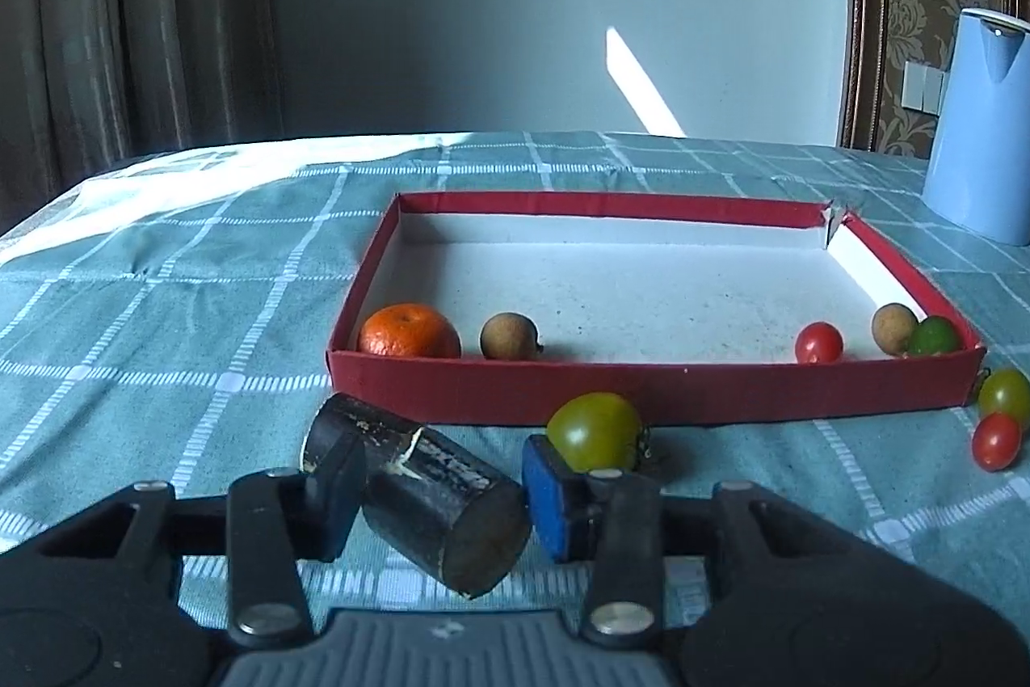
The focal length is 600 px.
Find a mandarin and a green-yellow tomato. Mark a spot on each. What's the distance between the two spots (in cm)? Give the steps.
Mandarin: at (409, 330), depth ≈ 24.1 cm
Green-yellow tomato: at (597, 432), depth ≈ 19.6 cm
Difference in the image plane ≈ 7.3 cm
Depth difference = 24.1 - 19.6 = 4.5 cm
Straight-line distance = sqrt(difference in the image plane^2 + depth difference^2) = sqrt(7.3^2 + 4.5^2) = 8.6 cm
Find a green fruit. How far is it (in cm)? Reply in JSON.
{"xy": [935, 336], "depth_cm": 22.4}
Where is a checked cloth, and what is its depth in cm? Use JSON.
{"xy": [140, 355], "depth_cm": 28.6}
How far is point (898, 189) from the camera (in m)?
0.532
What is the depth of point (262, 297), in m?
0.338
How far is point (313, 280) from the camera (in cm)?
35.3
